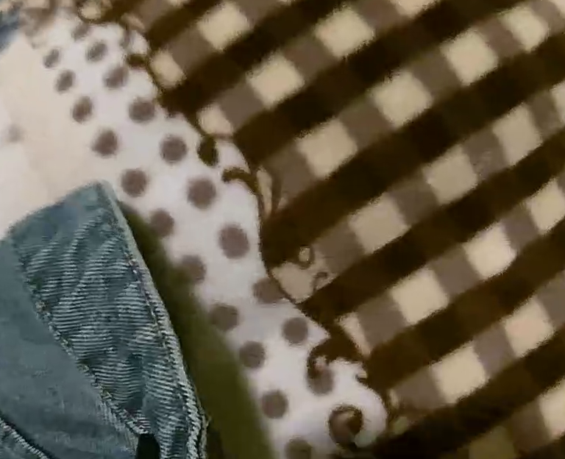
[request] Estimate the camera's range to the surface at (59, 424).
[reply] 14.3 centimeters
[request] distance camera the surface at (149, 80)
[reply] 17.8 centimeters
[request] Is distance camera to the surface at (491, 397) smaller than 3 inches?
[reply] No
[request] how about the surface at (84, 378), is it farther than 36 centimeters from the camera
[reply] No
